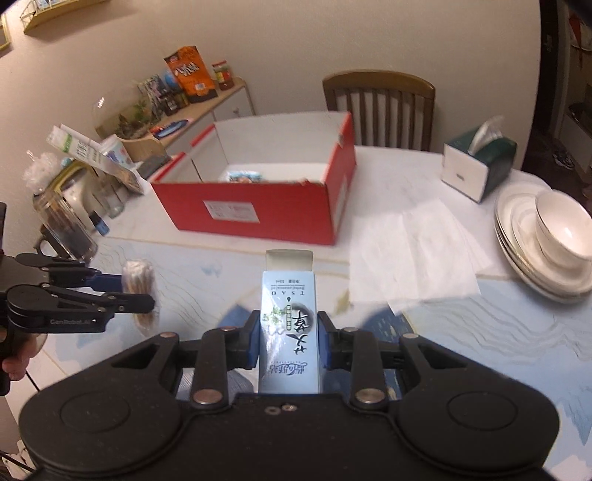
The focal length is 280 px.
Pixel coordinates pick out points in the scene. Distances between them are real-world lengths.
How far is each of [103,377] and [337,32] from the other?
1164 millimetres

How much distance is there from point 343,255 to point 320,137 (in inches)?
9.29

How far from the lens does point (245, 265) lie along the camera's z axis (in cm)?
37.9

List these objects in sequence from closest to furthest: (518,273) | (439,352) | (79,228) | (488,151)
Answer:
(439,352) → (518,273) → (488,151) → (79,228)

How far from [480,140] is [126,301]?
1.616 ft

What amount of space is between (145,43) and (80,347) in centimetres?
122.0

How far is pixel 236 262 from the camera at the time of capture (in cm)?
38.8

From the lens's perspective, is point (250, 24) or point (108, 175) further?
point (250, 24)

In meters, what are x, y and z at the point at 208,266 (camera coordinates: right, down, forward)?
(-0.121, 0.020, 0.392)

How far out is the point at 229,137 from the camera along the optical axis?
1.697 feet

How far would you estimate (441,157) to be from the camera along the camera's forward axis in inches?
18.19

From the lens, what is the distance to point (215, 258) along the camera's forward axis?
0.399 metres

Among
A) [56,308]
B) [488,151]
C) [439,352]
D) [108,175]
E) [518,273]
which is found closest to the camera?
[439,352]

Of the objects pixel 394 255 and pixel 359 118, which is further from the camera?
pixel 359 118

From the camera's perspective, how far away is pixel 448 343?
249 mm

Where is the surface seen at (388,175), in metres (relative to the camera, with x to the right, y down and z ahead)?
(0.171, -0.136, 0.449)

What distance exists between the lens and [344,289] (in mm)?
322

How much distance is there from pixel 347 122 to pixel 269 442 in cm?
42.4

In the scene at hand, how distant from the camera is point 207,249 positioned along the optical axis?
0.416m

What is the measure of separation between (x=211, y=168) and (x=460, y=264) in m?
0.472

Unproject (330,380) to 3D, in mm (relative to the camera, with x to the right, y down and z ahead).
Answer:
(39, 127, 250)

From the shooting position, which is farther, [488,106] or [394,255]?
[488,106]

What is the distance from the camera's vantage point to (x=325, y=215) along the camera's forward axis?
324 mm
